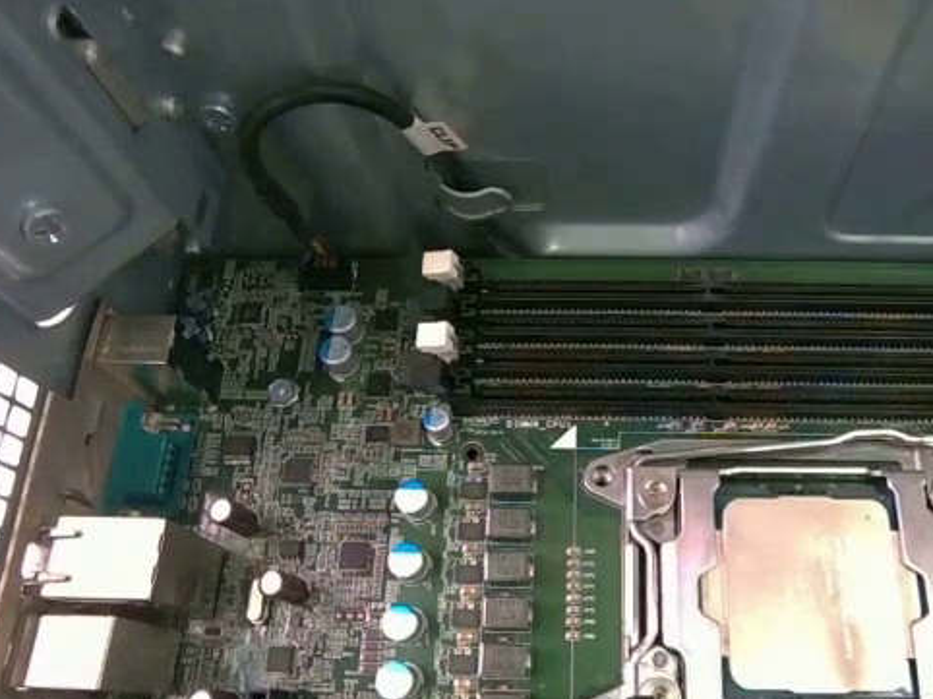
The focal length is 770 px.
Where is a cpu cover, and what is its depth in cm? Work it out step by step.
Pixel: (819, 616)
Edges: (699, 595), (918, 595)
Size in pixels = 918 - 699 = 219 px
Real size ~ 4.9 cm
Distance = focal length * real size / size in pixels = 770 * 4.9 / 219 = 17.2 cm
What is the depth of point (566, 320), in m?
0.199
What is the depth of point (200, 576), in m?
0.171
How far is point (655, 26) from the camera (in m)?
0.144
